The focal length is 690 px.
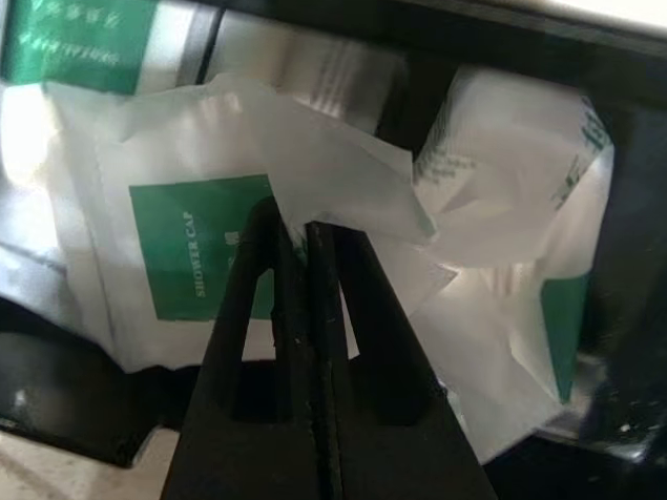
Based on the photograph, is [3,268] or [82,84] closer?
[82,84]

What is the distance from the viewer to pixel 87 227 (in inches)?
5.65

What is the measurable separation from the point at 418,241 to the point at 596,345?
58mm

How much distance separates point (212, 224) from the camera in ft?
0.445

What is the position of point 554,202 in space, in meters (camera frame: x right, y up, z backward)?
(0.042, 0.009, -0.138)

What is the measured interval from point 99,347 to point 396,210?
0.083 m

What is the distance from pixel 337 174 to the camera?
128mm

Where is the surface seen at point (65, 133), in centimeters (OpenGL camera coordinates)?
(-5.5, 2.4, -13.4)

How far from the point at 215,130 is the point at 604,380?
10.9 cm

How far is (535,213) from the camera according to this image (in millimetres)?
138

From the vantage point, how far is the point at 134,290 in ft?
0.480

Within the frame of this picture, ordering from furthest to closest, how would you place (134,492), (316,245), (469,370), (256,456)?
1. (134,492)
2. (469,370)
3. (316,245)
4. (256,456)

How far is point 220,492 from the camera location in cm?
7.5

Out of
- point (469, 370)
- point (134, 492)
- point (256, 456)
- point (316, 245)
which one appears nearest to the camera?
point (256, 456)

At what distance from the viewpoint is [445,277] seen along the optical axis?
0.470 ft

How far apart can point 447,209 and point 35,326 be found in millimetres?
106

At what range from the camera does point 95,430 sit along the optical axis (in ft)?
0.481

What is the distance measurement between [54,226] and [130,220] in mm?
27

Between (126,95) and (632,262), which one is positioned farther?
(632,262)

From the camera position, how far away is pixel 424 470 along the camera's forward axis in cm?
7.9

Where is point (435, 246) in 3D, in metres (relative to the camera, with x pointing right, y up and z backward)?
(0.020, 0.001, -0.139)

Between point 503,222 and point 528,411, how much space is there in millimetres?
45

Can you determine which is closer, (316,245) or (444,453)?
(444,453)
